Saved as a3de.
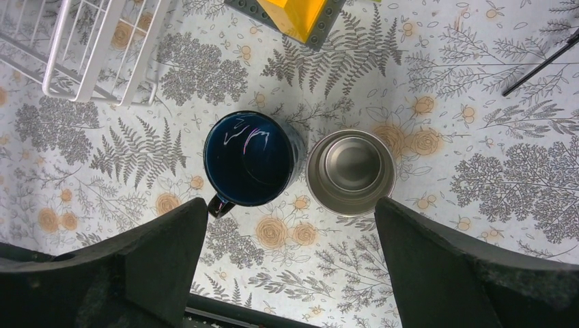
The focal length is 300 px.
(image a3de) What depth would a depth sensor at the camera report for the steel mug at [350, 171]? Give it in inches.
The steel mug at [350, 171] appears at a camera distance of 13.2 in.
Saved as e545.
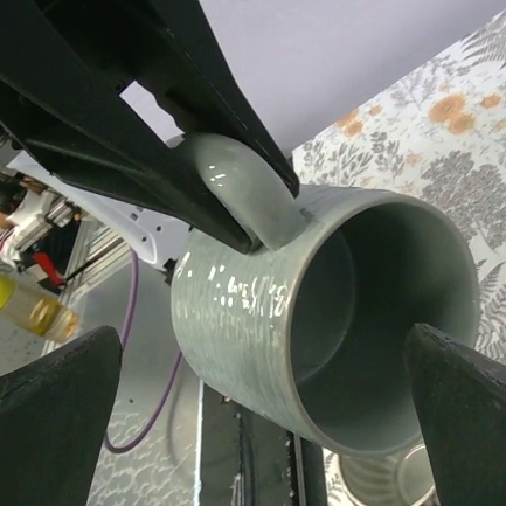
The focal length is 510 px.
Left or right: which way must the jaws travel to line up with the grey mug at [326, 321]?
In this image, the grey mug at [326, 321] sits on the gripper's right.
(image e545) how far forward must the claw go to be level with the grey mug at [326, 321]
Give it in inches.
Looking down the gripper's axis, the fingertips are behind the grey mug at [326, 321] by 2.1 in.
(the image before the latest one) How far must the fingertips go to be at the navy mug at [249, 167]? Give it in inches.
Straight-line range from the fingertips to the navy mug at [249, 167]: 8.4 in.
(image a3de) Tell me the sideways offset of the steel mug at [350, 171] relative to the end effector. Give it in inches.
The lateral offset of the steel mug at [350, 171] from the gripper fingertips is 2.6 in to the right.
